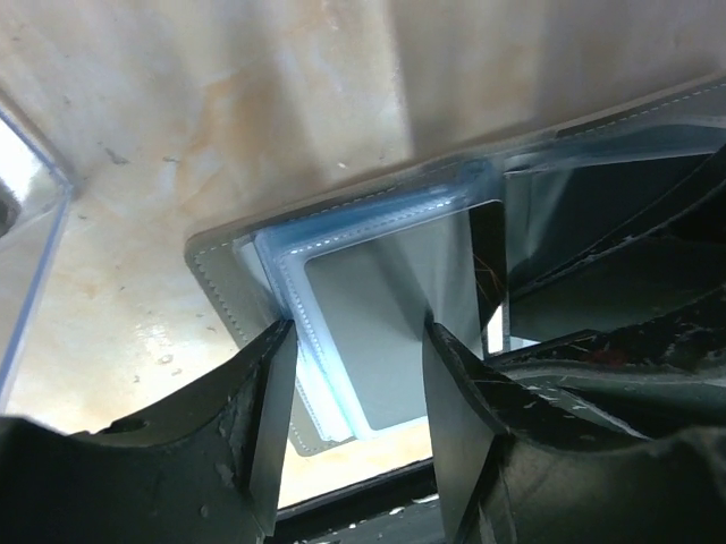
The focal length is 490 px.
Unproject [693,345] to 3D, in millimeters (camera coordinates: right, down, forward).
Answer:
(58, 13, 86)

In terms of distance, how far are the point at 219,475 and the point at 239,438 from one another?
0.012 meters

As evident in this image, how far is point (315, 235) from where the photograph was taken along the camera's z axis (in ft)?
0.411

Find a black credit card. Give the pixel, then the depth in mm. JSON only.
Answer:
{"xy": [489, 266], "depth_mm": 143}

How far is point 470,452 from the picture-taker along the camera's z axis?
0.080 metres

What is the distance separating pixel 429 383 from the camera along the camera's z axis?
0.126 m

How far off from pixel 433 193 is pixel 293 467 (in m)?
0.139

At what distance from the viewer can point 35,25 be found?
90 millimetres

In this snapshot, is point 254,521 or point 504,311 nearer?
point 254,521

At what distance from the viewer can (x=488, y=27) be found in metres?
0.112

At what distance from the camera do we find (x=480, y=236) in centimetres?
13.5

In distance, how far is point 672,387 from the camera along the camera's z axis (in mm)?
107

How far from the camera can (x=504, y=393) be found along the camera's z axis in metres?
0.090

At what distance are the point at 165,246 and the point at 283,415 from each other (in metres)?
0.053

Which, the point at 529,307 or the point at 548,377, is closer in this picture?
the point at 548,377

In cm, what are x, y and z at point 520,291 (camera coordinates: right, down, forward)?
(4.9, 0.6, 15.4)

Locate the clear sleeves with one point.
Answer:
(321, 272)

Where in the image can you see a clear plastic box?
(25, 272)

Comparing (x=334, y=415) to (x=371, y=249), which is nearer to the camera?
(x=371, y=249)

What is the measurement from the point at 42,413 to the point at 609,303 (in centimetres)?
17.5
